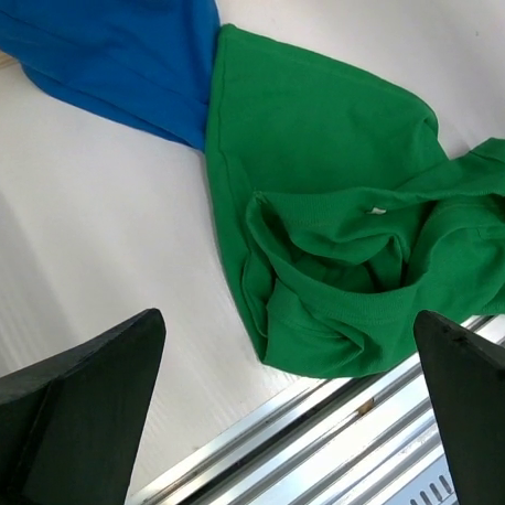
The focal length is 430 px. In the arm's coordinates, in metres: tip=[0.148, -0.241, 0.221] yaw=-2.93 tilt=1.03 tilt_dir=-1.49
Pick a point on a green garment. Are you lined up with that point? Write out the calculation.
Green garment: at (374, 254)
Where the gripper would land, going straight down: (239, 328)
Offset right in the image ≈ 0.097 m
Offset up in the image ≈ 0.058 m
Image right, in the arm's axes = (cos(yaw), sin(yaw)) = (cos(-2.93), sin(-2.93)) = (-0.978, -0.210)
Image up, in the arm's axes = (-sin(yaw), cos(yaw)) = (0.210, -0.978)
Move = offset right × image right + offset up × image up = 0.097 × (-0.978, -0.210) + 0.058 × (0.210, -0.978) = (-0.083, -0.077) m
New position = tip + move = (0.148, -0.241) + (-0.083, -0.077) = (0.065, -0.318) m
Length of the move = √((-0.083)² + (-0.077)²) = 0.113 m
Lined up (within 0.02 m)? 0.113 ≥ 0.02, so no
